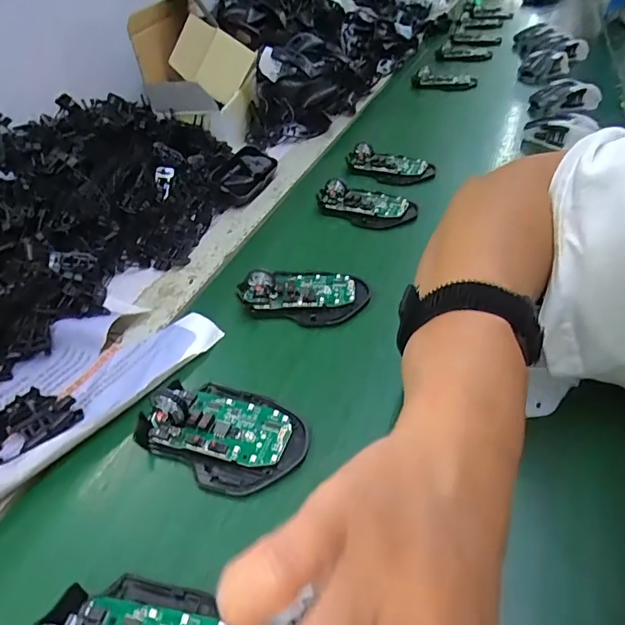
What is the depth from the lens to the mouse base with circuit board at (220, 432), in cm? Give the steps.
Edge pixels: (138, 415), (304, 459)
Actual span across the view: about 11.5 cm
Apparent span = sqrt((304 - 138)^2 + (459 - 415)^2) = 172 px
Focal length: about 480 px
Depth = focal length * actual span / apparent span = 480 * 11.5 / 172 = 32.1 cm
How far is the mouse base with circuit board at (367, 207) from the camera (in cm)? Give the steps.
Edge pixels: (316, 194), (413, 221)
Actual span across the view: about 11.4 cm
Apparent span = sqrt((413 - 316)^2 + (221 - 194)^2) = 101 px
Depth = focal length * actual span / apparent span = 480 * 11.4 / 101 = 54.2 cm
